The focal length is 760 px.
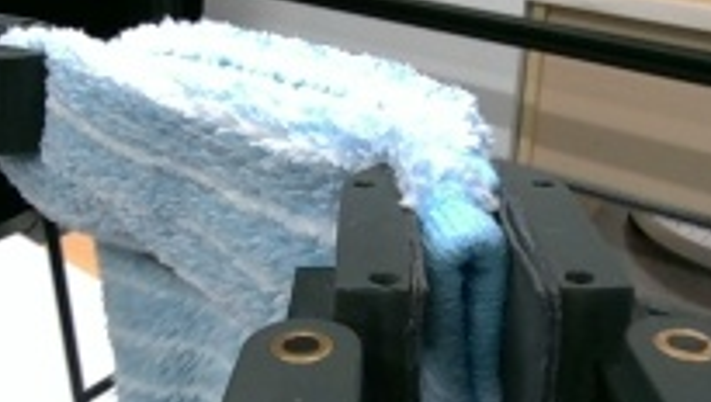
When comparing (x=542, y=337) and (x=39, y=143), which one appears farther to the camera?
(x=39, y=143)

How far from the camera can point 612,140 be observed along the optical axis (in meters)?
1.437

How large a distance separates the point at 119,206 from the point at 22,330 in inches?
19.61

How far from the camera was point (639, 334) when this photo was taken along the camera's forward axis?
69 millimetres

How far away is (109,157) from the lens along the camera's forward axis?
15.8cm

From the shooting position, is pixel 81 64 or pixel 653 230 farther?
pixel 653 230

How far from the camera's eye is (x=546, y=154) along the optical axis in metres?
1.535

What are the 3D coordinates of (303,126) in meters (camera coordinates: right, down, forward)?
(-0.008, -0.012, 0.116)

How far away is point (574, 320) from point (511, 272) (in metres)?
0.014

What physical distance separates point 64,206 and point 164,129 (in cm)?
4.4

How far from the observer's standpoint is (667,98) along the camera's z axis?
1340 mm

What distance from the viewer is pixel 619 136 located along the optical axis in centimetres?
142.5

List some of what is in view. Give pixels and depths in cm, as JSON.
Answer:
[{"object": "towel", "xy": [220, 143], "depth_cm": 13.0}]

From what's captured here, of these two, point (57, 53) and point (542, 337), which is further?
point (57, 53)

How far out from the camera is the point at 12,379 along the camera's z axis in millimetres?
543

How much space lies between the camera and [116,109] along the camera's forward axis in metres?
0.157

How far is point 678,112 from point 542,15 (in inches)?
11.86

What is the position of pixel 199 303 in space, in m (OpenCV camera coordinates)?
(-0.029, 0.019, 0.142)
